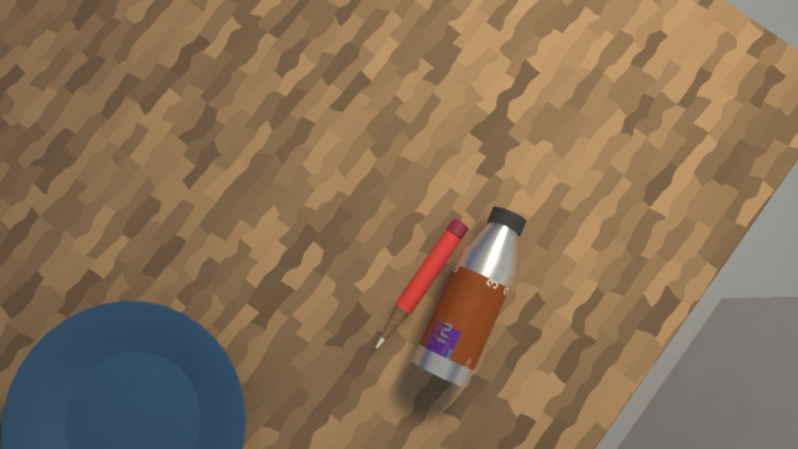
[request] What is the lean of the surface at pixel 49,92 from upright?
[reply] Around 90 deg.
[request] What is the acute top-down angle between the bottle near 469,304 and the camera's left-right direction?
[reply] Around 65 deg.
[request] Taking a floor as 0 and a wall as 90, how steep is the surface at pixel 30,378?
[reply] Around 25 deg.
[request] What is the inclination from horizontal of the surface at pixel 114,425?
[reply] Around 0 deg.
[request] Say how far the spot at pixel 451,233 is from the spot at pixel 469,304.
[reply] Around 6.9cm.
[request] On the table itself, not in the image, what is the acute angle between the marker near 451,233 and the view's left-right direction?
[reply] Around 55 deg.
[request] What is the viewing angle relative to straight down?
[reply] Around 8 deg.
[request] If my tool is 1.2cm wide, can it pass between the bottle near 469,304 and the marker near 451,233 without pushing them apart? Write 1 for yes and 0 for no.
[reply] 0
